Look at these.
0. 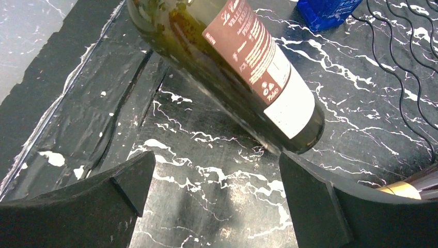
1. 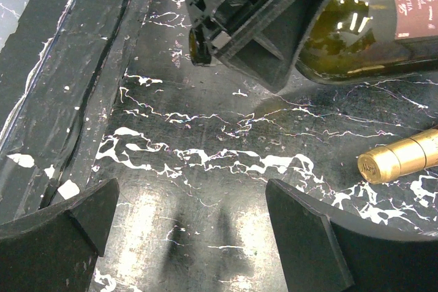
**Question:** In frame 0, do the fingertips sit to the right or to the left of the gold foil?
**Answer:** left

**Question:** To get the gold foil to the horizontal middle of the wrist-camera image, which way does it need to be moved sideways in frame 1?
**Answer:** left

